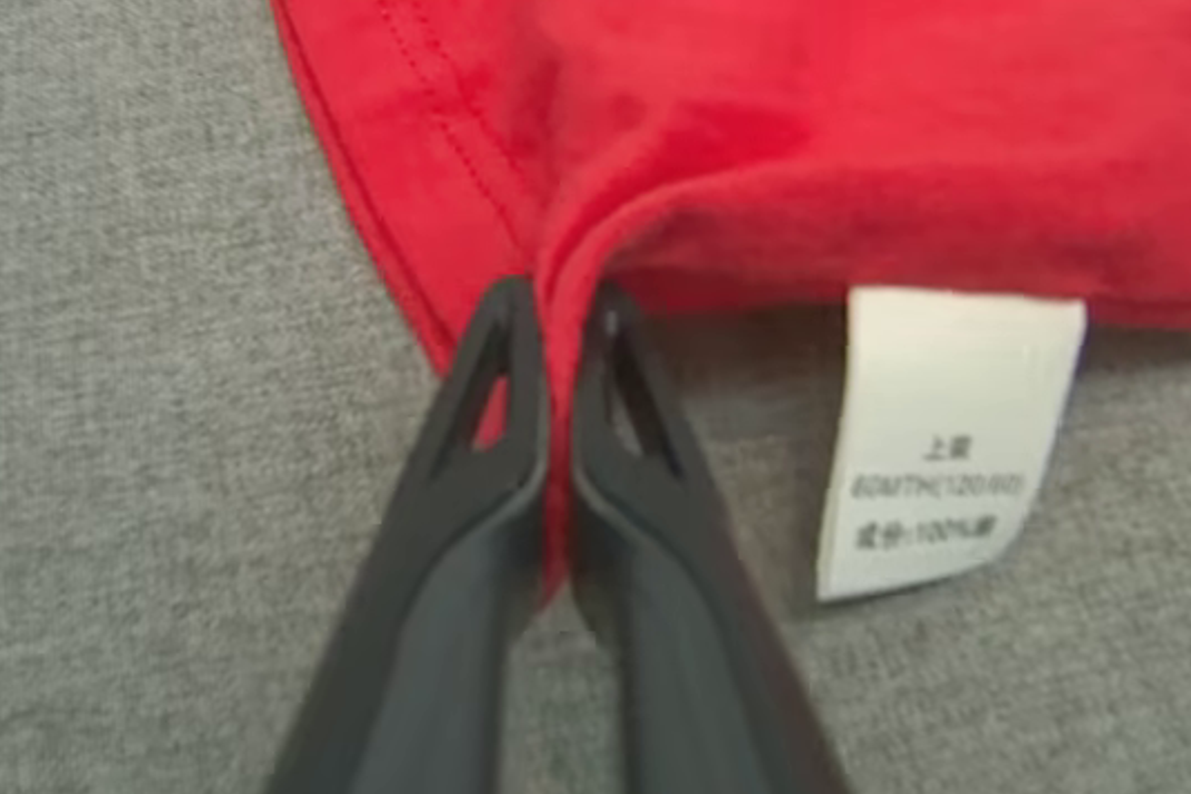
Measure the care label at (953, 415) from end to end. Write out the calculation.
Physical size ≈ 3.1 cm
Edge pixels: (933, 581), (969, 296)
Apparent size = sqrt((969 - 933)^2 + (581 - 296)^2) = 287 px
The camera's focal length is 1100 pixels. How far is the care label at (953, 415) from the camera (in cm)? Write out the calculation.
Distance from the camera = focal length * physical size / apparent size = 1100 * 3.1 / 287 = 11.9 cm
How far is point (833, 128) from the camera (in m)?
0.132
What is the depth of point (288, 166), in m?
0.137
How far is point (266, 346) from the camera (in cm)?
12.4
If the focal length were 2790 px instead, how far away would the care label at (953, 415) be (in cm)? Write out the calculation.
Distance from the camera = focal length * physical size / apparent size = 2790 * 3.1 / 287 = 30.1 cm
